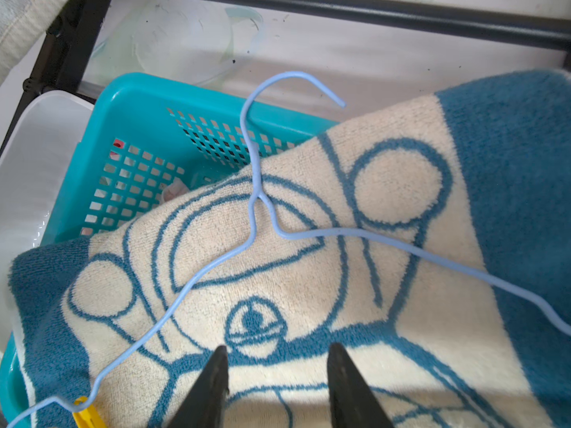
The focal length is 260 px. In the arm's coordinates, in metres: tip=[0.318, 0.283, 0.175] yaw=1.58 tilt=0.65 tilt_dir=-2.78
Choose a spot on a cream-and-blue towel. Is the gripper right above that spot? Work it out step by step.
Cream-and-blue towel: at (499, 170)
Spot straight below the gripper: (304, 314)
Gap right in the image ~ 0.090 m
Gap up in the image ~ 0.067 m
Image right, in the arm's axes = (cos(yaw), sin(yaw)) = (cos(1.58), sin(1.58)) = (-0.009, 1.000)
Image up, in the arm's axes = (-sin(yaw), cos(yaw)) = (-1.000, -0.009)
Move = gap right * image right + gap up * image up = 0.090 * (-0.009, 1.000) + 0.067 * (-1.000, -0.009) = (-0.068, 0.089) m
New position = tip + move = (0.318, 0.283) + (-0.068, 0.089) = (0.250, 0.372) m
Length of the move = sqrt((-0.068)**2 + 0.089**2) = 0.112 m
Lined up (within 0.02 m)? 0.112 >= 0.02, so no
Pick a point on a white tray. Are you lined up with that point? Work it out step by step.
White tray: at (8, 223)
Spot straight below the gripper: (304, 314)
Gap right in the image ~ -0.357 m
Gap up in the image ~ 0.059 m
Image right, in the arm's axes = (cos(yaw), sin(yaw)) = (cos(1.58), sin(1.58)) = (-0.009, 1.000)
Image up, in the arm's axes = (-sin(yaw), cos(yaw)) = (-1.000, -0.009)
Move = gap right * image right + gap up * image up = -0.357 * (-0.009, 1.000) + 0.059 * (-1.000, -0.009) = (-0.056, -0.358) m
New position = tip + move = (0.318, 0.283) + (-0.056, -0.358) = (0.262, -0.075) m
Length of the move = sqrt((-0.056)**2 + (-0.358)**2) = 0.362 m
Lined up (within 0.02 m)? 0.362 >= 0.02, so no
